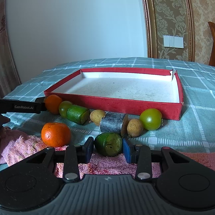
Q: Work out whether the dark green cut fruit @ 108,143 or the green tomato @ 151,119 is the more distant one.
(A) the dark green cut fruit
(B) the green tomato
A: B
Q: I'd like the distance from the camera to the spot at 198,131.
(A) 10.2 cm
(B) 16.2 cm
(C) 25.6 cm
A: B
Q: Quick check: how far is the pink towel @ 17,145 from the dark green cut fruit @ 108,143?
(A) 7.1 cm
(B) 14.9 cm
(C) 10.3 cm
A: B
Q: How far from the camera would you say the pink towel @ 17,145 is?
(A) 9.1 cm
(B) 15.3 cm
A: B
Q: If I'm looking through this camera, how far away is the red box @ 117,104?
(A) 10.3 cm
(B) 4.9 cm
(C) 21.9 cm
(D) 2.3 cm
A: C
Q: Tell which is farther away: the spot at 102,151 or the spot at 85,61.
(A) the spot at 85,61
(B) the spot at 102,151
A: A
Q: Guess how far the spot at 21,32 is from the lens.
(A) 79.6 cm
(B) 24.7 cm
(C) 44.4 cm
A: A
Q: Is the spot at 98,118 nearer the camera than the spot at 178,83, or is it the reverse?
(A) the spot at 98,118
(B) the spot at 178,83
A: A
